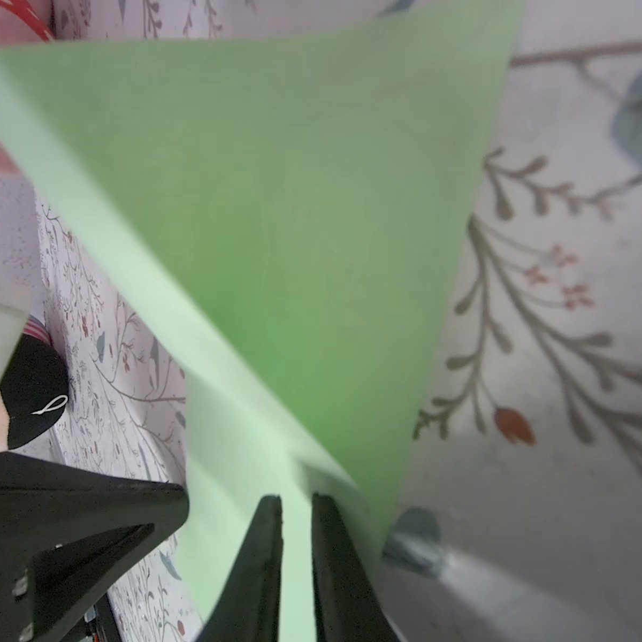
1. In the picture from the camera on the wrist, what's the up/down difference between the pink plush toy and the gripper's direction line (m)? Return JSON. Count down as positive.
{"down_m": -0.13}
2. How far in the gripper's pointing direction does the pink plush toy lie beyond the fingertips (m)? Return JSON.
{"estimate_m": 0.18}
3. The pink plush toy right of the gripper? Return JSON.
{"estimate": false}
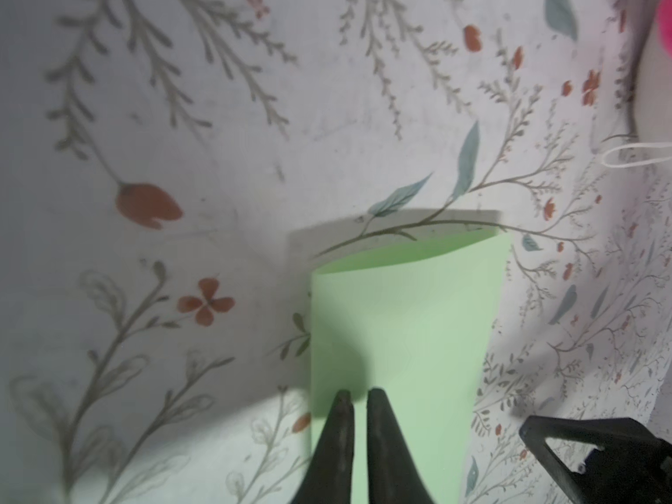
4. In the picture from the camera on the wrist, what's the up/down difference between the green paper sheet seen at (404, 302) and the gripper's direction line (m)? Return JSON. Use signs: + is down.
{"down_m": -0.02}
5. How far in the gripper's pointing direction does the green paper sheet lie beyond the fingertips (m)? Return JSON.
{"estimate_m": 0.03}
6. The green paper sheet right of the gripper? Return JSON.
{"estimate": true}
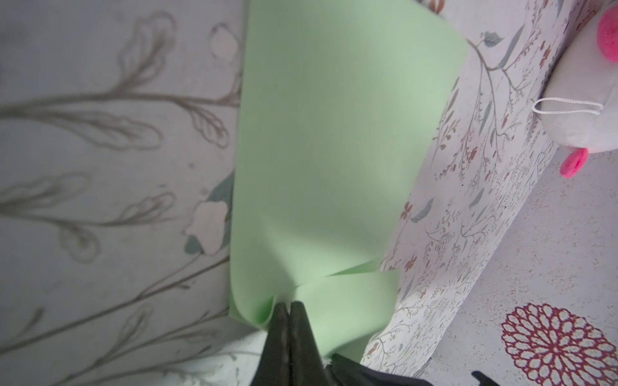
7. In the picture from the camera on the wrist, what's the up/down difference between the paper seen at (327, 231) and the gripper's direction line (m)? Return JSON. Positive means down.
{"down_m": -0.03}
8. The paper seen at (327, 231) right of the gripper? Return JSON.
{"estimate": true}
